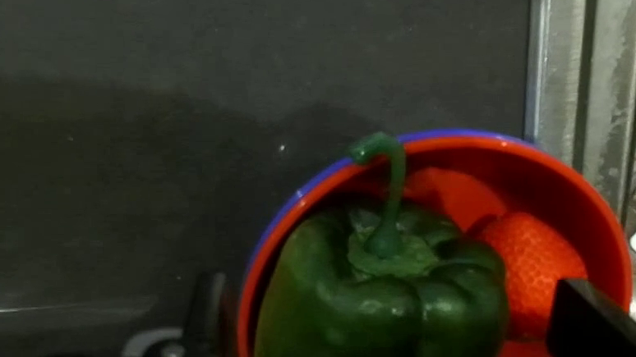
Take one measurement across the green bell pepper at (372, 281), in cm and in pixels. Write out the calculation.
Physical size ≈ 7.1 cm
Endpoints: (288, 238), (498, 347)
Apparent size = √((498 - 288)² + (347 - 238)²) = 237 px
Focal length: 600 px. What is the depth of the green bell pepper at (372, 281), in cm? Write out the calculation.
Depth = focal length × physical size / apparent size = 600 × 7.1 / 237 = 18.0 cm
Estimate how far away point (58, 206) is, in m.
0.242
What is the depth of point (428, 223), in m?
0.203
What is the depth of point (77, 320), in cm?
26.2
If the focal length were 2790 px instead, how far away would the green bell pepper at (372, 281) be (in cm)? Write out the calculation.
Depth = focal length × physical size / apparent size = 2790 × 7.1 / 237 = 83.6 cm
